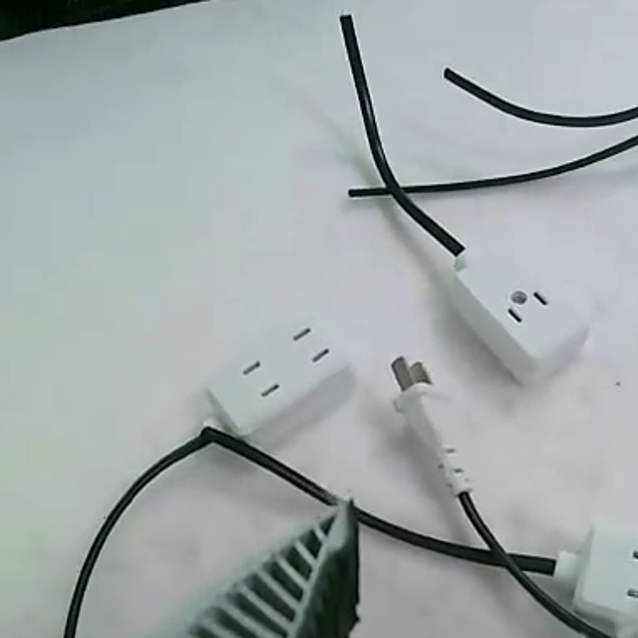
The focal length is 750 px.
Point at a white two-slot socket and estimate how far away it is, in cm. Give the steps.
Pixel: (290, 375)
Endpoints: (219, 415), (336, 350)
Size in pixels = √((336 - 219)² + (415 - 350)²) = 134 px
Physical size ≈ 4.8 cm
Depth = focal length · physical size / size in pixels = 750 · 4.8 / 134 = 26.9 cm
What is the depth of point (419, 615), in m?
0.243
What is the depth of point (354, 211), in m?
0.329
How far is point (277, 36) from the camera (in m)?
0.390
